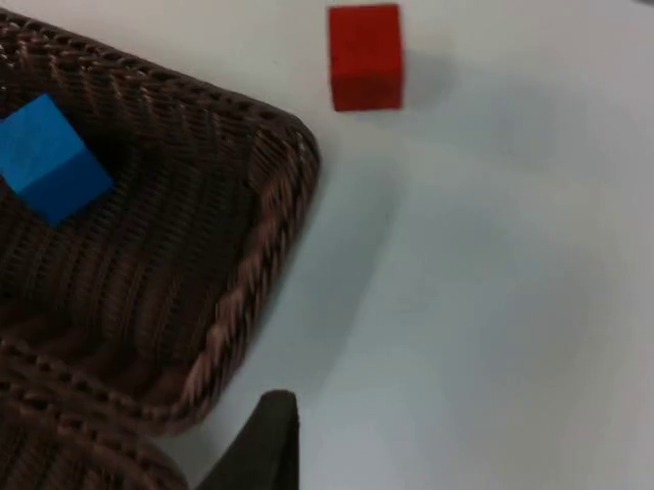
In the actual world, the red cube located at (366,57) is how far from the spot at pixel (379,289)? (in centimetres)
14.9 cm
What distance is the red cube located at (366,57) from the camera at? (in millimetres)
398 mm
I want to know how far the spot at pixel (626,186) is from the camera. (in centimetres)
41.4 cm
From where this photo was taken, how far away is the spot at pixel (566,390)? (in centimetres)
38.2 cm
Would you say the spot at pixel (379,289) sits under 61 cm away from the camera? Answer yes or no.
yes
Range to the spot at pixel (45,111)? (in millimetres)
382 mm
